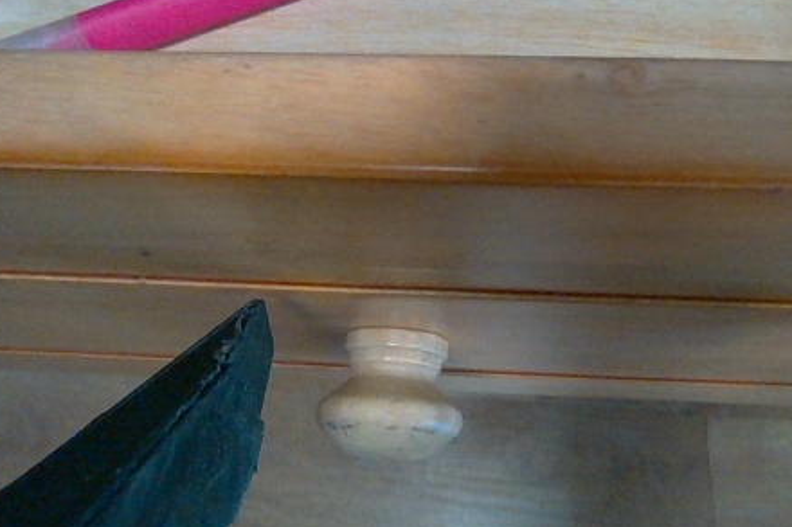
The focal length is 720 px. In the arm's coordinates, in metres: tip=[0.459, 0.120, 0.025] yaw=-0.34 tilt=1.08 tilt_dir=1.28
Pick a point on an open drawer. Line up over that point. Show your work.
Open drawer: at (492, 123)
Where the gripper would land: (548, 318)
Offset right in the image ≈ -0.005 m
Offset up in the image ≈ 0.007 m
Image right, in the arm's axes = (cos(yaw), sin(yaw)) = (cos(-0.34), sin(-0.34)) = (0.943, -0.333)
Image up, in the arm's axes = (-sin(yaw), cos(yaw)) = (0.333, 0.943)
Move = offset right × image right + offset up × image up = -0.005 × (0.943, -0.333) + 0.007 × (0.333, 0.943) = (-0.002, 0.008) m
Goal = tip + move = (0.459, 0.120) + (-0.002, 0.008) = (0.457, 0.128) m
Distance to move = √((-0.002)² + 0.008²) = 0.008 m
Already lined up (within 0.02 m)? 0.008 < 0.02, so yes
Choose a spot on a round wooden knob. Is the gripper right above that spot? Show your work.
Round wooden knob: at (387, 389)
Where the gripper would land: (548, 318)
Offset right in the image ≈ -0.024 m
Offset up in the image ≈ -0.007 m
Image right, in the arm's axes = (cos(yaw), sin(yaw)) = (cos(-0.34), sin(-0.34)) = (0.943, -0.333)
Image up, in the arm's axes = (-sin(yaw), cos(yaw)) = (0.333, 0.943)
Move = offset right × image right + offset up × image up = -0.024 × (0.943, -0.333) + (-0.007) × (0.333, 0.943) = (-0.025, 0.001) m
Goal = tip + move = (0.459, 0.120) + (-0.025, 0.001) = (0.434, 0.121) m
Distance to move = √((-0.025)² + 0.001²) = 0.025 m
Lined up (within 0.02 m)? 0.025 ≥ 0.02, so no
